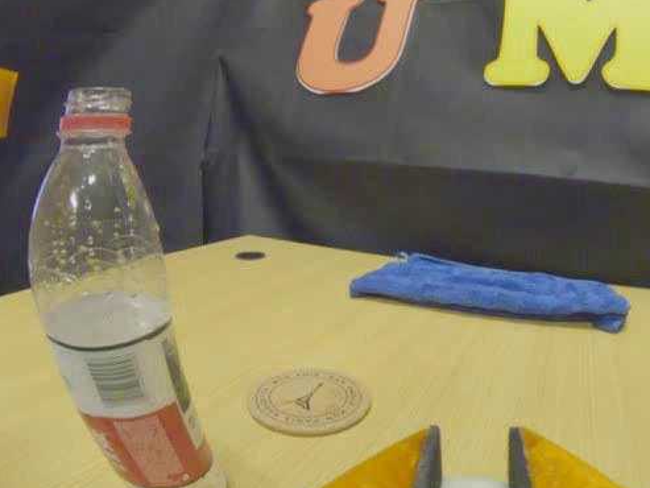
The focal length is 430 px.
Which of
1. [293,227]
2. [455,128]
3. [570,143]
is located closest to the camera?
[570,143]

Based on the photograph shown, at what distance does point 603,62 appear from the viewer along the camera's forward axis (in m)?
0.485

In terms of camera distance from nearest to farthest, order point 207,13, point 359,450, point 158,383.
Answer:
point 158,383 < point 359,450 < point 207,13

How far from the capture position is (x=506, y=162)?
1.995ft

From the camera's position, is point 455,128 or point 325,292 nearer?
point 325,292

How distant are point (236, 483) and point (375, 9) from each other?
92.6 cm

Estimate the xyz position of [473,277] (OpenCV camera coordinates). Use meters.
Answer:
(0.198, 0.052, 0.532)

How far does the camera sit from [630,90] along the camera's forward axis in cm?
46.0

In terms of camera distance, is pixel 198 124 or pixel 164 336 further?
pixel 198 124

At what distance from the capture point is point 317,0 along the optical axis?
88.9 centimetres

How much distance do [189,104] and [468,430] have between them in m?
1.136

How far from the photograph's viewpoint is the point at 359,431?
0.851 feet

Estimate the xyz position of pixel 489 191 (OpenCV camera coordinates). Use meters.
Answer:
(0.263, -0.098, 0.633)

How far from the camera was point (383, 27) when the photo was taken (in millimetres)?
761

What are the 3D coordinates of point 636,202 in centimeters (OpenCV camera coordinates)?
(44.2, -7.4, 47.8)

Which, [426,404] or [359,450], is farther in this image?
[426,404]

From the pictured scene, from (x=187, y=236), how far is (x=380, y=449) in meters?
1.036

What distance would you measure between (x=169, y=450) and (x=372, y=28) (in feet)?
2.888

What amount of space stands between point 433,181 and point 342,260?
229 millimetres

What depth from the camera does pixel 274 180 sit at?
0.959 metres

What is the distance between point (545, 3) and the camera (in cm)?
53.6

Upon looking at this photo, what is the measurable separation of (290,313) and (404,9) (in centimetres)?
69.3

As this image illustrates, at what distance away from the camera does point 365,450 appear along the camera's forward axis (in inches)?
9.35
